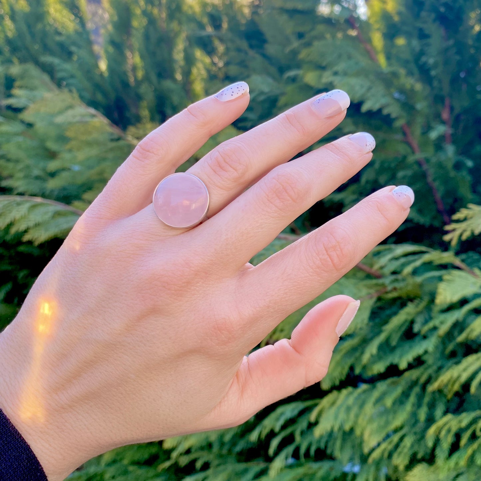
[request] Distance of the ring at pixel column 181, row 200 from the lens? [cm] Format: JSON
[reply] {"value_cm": 21.2}
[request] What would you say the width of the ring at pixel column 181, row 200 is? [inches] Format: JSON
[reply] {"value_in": 0.8}
